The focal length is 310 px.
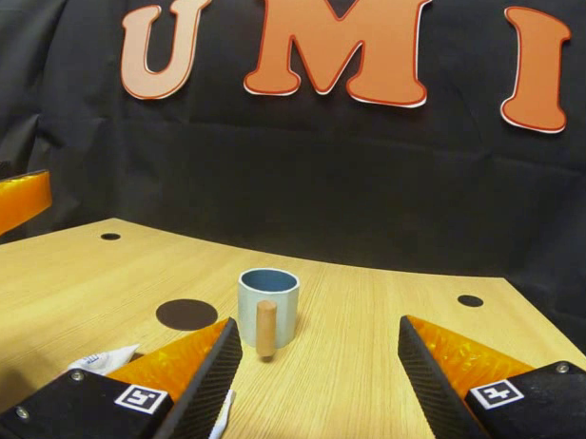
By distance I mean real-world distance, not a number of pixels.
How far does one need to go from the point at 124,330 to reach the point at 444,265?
25.47 inches

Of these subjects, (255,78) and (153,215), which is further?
(153,215)

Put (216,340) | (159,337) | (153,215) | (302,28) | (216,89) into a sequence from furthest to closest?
(153,215)
(216,89)
(302,28)
(159,337)
(216,340)

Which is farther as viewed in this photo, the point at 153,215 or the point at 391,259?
the point at 153,215

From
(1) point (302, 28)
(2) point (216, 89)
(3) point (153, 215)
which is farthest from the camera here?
(3) point (153, 215)

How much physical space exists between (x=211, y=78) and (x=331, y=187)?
1.290 feet

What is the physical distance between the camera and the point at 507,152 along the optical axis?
484 millimetres

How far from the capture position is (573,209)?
0.467 m

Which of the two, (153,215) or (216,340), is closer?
(216,340)

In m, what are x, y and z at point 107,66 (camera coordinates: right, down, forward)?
(-0.580, -0.504, 0.683)

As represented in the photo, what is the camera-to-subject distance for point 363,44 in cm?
48.3

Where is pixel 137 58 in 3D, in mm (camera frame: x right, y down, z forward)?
(-435, -478, 637)

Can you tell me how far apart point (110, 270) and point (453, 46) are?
842 millimetres

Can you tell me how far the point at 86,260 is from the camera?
1.796ft

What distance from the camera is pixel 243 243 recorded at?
0.761 m

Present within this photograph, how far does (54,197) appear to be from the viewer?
750mm

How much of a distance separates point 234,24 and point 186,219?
57.0 cm

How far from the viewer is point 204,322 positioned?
0.414 m

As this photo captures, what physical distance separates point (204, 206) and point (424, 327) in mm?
694

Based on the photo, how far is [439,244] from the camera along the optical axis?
61.4 cm

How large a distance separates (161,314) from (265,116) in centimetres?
48.0

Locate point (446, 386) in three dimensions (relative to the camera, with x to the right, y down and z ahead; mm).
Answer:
(51, 67, 80)

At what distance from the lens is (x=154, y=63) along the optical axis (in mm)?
629
